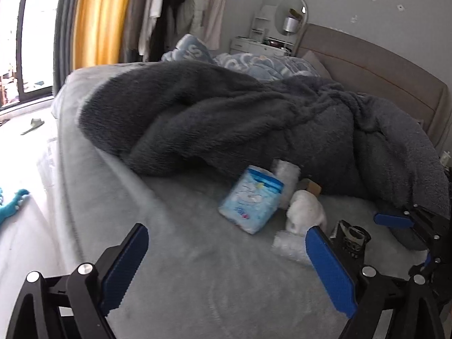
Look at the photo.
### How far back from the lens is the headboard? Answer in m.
1.380

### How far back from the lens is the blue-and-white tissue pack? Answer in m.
0.246

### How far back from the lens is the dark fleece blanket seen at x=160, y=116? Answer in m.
0.253

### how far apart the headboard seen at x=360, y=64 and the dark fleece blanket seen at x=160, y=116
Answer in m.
1.885

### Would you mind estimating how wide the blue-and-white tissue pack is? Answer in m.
0.059

